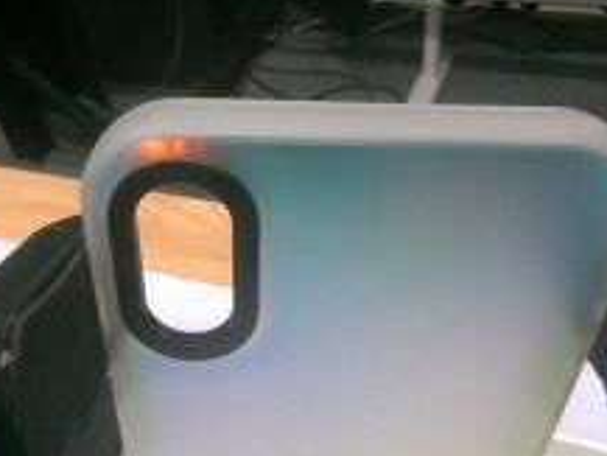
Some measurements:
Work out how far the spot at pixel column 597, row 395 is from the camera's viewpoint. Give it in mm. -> The camera sees the spot at pixel column 597, row 395 at a depth of 328mm.
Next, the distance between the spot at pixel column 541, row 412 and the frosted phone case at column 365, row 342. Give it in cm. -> The 3D distance between the spot at pixel column 541, row 412 and the frosted phone case at column 365, row 342 comes to 3.1cm.
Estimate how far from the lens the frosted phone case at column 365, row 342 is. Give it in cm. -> The depth of the frosted phone case at column 365, row 342 is 8.4cm.
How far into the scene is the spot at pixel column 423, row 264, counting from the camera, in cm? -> Seen from the camera, the spot at pixel column 423, row 264 lies at a depth of 7.8cm.
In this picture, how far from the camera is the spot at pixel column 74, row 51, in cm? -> The spot at pixel column 74, row 51 sits 138.7cm from the camera.
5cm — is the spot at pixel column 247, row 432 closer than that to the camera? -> No
